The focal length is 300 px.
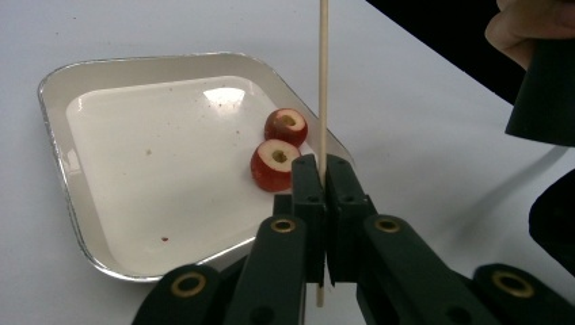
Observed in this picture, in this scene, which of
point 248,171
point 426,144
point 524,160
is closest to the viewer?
point 248,171

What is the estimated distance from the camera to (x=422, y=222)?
0.648ft

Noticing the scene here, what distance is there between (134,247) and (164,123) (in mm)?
83

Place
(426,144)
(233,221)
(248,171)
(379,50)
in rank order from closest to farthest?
(233,221) → (248,171) → (426,144) → (379,50)

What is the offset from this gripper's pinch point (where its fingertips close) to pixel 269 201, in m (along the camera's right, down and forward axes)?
(-0.020, 0.015, 0.057)

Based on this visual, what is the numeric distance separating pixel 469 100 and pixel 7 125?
1.390 feet

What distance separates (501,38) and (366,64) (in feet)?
0.758

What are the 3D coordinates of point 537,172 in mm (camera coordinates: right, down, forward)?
(243, 10, 284)

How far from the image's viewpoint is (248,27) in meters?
0.318

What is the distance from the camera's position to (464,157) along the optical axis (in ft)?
0.872

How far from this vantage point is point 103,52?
0.726 ft

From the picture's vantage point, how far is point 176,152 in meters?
0.175

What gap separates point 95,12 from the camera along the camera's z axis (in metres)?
0.252

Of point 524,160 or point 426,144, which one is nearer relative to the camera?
point 426,144

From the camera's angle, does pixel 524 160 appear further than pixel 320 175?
Yes

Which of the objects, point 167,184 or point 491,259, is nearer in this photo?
point 167,184

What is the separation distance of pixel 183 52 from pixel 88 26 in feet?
0.248

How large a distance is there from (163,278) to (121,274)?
67 mm

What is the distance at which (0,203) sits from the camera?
0.131 m

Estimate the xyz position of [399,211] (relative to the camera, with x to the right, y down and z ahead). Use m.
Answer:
(0.075, 0.033, 0.199)

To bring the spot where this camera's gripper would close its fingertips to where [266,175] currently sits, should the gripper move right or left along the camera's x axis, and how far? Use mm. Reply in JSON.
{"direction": "left", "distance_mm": 21}

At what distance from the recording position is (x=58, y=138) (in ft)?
0.494

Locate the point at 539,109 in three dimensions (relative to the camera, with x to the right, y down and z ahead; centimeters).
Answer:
(9.7, -2.1, 11.2)

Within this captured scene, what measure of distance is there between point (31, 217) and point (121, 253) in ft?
0.144

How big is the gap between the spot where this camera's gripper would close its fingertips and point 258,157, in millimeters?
59

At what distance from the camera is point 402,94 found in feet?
1.038

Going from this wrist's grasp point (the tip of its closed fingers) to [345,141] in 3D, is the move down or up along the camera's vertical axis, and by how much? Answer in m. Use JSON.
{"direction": "up", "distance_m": 0.024}
